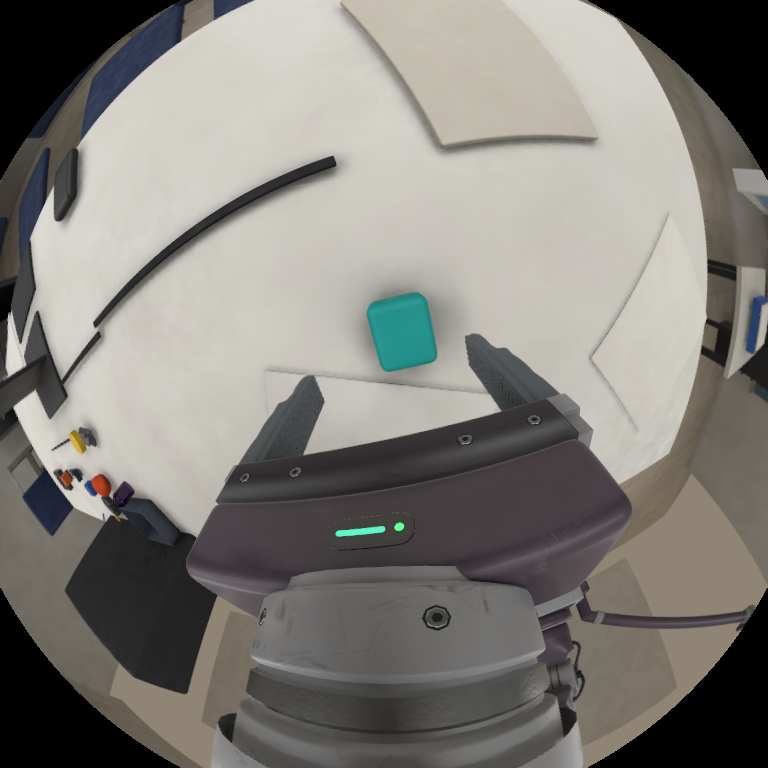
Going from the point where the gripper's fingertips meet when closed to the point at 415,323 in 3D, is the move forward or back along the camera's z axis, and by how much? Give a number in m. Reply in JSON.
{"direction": "forward", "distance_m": 0.034}

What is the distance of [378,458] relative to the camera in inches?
2.76

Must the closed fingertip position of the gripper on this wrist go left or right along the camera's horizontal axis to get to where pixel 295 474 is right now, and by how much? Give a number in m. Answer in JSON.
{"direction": "left", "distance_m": 0.032}

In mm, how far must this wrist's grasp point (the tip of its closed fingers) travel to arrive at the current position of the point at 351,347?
99

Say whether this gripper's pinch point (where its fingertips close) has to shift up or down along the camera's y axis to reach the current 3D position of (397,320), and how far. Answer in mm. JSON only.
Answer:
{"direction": "up", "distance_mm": 44}

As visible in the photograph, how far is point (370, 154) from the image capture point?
0.183m

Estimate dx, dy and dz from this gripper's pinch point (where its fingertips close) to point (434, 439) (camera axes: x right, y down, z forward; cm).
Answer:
(0.9, 2.5, -11.5)

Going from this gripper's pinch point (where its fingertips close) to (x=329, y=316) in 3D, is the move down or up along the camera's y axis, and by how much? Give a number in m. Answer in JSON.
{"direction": "up", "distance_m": 0.059}

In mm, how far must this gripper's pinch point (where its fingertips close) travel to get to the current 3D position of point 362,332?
94

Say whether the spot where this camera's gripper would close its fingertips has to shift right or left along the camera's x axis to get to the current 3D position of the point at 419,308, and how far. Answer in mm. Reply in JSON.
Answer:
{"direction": "right", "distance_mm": 25}

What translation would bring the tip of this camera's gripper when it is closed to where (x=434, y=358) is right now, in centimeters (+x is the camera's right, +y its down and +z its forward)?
(4.1, -1.3, 5.0)

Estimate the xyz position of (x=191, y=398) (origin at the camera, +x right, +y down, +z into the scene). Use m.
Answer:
(-0.275, 0.021, 0.303)

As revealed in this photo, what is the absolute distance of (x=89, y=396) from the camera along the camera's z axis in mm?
311

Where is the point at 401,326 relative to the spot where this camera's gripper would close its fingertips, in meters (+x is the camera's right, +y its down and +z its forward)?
(0.010, -0.039, 0.036)

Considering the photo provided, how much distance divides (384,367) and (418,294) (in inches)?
2.87

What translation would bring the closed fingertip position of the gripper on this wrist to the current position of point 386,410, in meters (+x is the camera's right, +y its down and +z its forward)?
(-0.002, 0.041, 0.115)

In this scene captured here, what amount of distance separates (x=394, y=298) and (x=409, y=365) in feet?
0.205

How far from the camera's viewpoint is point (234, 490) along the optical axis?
0.232ft

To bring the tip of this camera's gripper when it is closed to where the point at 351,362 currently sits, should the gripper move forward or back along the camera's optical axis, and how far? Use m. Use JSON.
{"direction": "forward", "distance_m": 0.094}

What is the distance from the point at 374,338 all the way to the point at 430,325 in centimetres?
5.1
